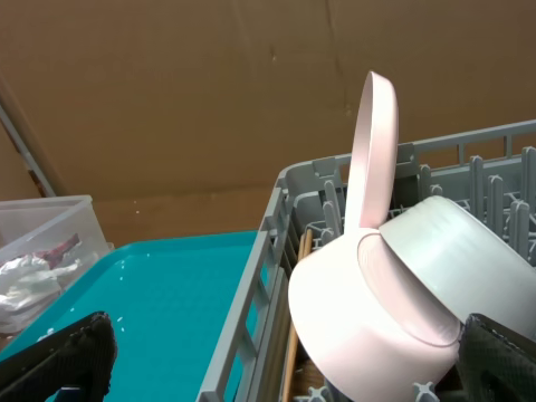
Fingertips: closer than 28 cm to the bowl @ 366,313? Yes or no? Yes
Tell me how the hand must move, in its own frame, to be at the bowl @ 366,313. Right: 4.4 cm, down: 6.8 cm and forward: 8.3 cm
